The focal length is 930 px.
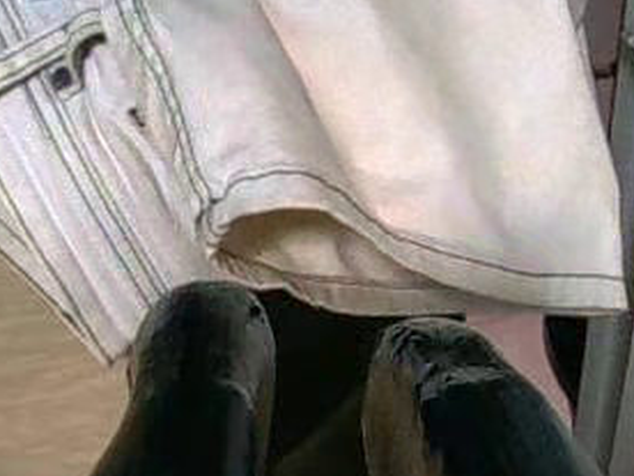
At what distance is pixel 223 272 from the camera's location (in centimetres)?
34.6

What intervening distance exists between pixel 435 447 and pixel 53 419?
1.235 feet

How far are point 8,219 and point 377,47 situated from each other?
160 mm

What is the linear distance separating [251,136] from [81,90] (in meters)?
0.080

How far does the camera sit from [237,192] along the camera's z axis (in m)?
0.279

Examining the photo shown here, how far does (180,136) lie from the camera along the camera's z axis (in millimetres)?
300

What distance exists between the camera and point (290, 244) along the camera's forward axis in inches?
13.23

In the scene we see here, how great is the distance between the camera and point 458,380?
81 millimetres

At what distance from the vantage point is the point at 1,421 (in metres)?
0.415

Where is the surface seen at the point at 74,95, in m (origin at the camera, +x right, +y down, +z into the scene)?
(-0.088, -0.051, 0.327)

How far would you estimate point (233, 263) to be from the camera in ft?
1.081

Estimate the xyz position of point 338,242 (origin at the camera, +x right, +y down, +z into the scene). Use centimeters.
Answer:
(0.7, 0.2, 34.2)

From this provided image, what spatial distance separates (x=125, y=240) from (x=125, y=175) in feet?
0.082

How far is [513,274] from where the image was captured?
33.7cm

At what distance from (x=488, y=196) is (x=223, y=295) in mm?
246

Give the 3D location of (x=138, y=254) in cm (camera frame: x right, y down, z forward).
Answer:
(-6.7, 0.6, 34.3)

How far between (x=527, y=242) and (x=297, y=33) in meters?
0.110

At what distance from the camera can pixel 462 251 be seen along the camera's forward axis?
33.0 centimetres

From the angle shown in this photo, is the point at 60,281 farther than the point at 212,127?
Yes
